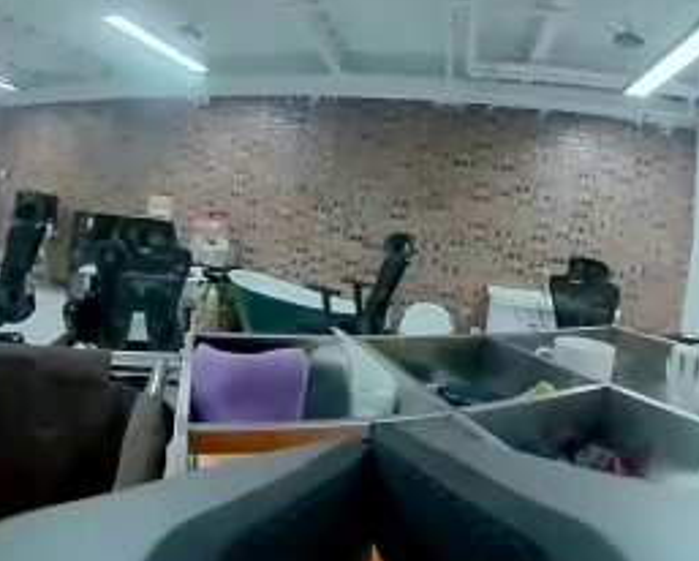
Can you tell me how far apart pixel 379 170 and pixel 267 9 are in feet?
5.579

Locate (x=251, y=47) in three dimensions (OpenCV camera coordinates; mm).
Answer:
(-989, -2277, 3609)

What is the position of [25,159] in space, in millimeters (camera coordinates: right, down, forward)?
(-4417, -1530, 4617)

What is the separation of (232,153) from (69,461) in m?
3.958

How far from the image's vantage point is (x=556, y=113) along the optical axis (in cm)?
324.8

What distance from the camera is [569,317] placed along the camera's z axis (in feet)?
8.063

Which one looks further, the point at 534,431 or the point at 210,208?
the point at 210,208

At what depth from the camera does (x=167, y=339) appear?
2224mm

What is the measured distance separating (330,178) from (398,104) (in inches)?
37.20

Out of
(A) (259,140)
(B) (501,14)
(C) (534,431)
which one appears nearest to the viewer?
(C) (534,431)

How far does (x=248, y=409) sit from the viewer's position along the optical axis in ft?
1.120

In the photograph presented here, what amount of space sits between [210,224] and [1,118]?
3792 millimetres

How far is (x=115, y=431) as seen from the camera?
1.378 feet

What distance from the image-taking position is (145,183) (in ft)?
13.854

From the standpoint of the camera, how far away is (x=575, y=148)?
127.64 inches

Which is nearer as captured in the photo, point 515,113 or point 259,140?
point 515,113

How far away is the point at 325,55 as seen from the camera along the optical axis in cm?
330.1

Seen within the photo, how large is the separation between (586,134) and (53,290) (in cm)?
602.2

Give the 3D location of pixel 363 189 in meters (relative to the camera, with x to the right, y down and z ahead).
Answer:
(0.124, -0.843, 3.718)

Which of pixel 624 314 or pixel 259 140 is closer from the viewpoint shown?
pixel 624 314

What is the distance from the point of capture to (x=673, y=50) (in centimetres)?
182.1

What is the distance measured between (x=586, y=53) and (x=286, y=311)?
3275mm

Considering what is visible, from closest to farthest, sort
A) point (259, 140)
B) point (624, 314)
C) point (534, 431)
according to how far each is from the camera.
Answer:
point (534, 431)
point (624, 314)
point (259, 140)
